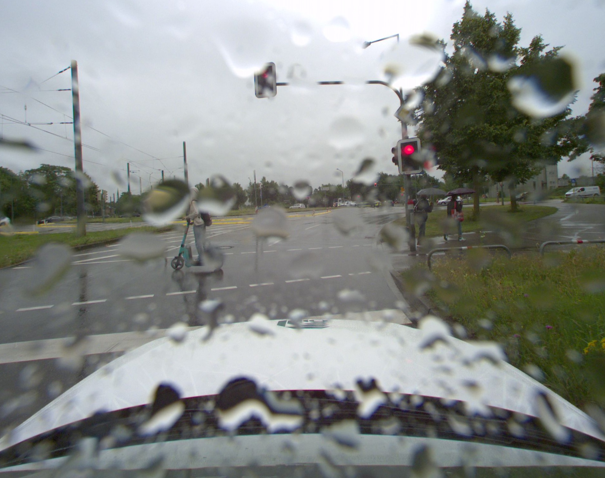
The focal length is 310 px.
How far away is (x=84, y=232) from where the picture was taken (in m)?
14.9

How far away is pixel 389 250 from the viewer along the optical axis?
919 cm

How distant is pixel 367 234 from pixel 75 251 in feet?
35.7

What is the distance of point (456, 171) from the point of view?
2446 centimetres

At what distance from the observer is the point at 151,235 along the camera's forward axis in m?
15.5

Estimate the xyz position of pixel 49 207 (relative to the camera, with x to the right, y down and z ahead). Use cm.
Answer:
(-6235, -794, 7480)

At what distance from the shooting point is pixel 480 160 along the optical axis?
1799cm

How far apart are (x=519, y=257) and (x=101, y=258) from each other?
10327mm

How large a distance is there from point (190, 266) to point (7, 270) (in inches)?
198

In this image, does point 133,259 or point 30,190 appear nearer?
point 133,259

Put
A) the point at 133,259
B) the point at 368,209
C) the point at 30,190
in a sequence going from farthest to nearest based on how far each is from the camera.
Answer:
1. the point at 30,190
2. the point at 368,209
3. the point at 133,259

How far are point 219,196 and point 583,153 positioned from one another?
151ft

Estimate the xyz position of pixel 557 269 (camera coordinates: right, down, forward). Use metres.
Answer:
(3.93, 0.44, 4.91)

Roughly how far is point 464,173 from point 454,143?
9.52m

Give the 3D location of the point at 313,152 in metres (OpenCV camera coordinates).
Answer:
(1.52, -12.61, 44.45)

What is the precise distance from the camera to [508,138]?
1425 cm

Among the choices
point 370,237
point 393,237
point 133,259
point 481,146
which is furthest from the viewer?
point 481,146

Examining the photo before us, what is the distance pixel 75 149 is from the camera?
14345 millimetres

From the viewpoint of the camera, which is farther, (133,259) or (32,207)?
(32,207)

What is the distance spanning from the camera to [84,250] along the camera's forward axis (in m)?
10.6

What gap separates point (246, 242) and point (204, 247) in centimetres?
1420

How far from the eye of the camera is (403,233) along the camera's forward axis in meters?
12.8

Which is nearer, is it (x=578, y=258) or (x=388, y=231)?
(x=578, y=258)
